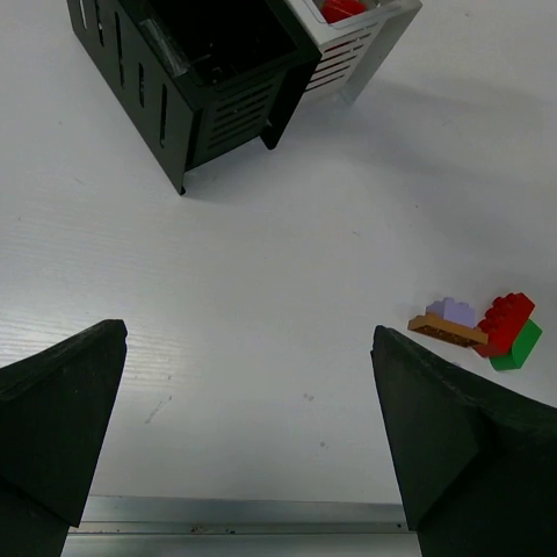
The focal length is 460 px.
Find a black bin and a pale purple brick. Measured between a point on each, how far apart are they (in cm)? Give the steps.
Black bin: at (219, 60), depth ≈ 40.0 cm
Pale purple brick: at (451, 310), depth ≈ 40.9 cm
Offset in the image plane ≈ 30.3 cm
Depth offset = 40.9 − 40.0 = 0.9 cm
Straight-line distance = √(offset in the image plane² + depth offset²) = √(30.3² + 0.9²) = 30.3 cm
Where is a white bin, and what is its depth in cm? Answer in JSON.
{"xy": [355, 43], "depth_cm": 36.9}
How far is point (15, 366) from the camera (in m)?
0.103
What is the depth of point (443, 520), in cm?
9.0
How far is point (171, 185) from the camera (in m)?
0.403
